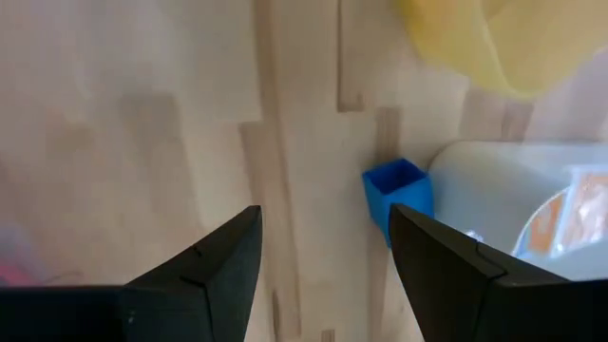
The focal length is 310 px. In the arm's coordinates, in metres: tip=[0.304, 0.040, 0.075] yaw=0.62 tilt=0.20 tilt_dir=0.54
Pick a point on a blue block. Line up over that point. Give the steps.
Blue block: pixel (395, 181)
Spot straight below the gripper: (291, 149)
Error right in the picture ~ 0.062 m
Error up in the picture ~ -0.020 m
Picture right, in the arm's axes = (cos(yaw), sin(yaw)) = (cos(0.62), sin(0.62)) = (0.814, 0.581)
Picture up, in the arm's axes = (-sin(yaw), cos(yaw)) = (-0.581, 0.814)
Move = error right * picture right + error up * picture up = 0.062 * (0.814, 0.581) + (-0.020) * (-0.581, 0.814) = (0.062, 0.020) m
Target = tip + move = (0.304, 0.040) + (0.062, 0.020) = (0.366, 0.060) m
Distance to move = sqrt(0.062**2 + 0.020**2) = 0.065 m
Lined up already (within 0.02 m)? 0.065 >= 0.02, so no
